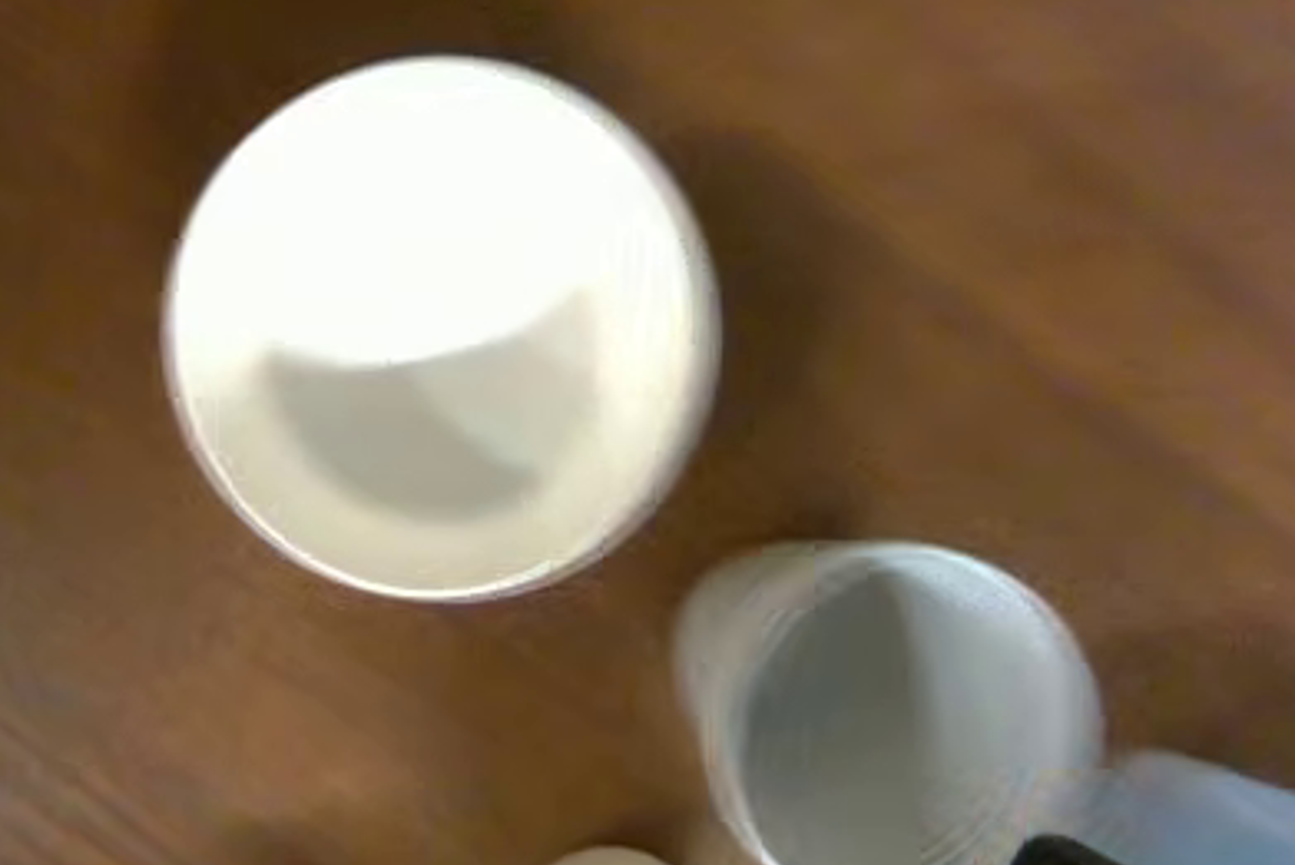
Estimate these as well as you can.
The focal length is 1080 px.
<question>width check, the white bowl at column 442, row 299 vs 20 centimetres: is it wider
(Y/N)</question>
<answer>N.</answer>
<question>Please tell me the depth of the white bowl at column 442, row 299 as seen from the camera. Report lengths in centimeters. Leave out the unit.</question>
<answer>27.9</answer>
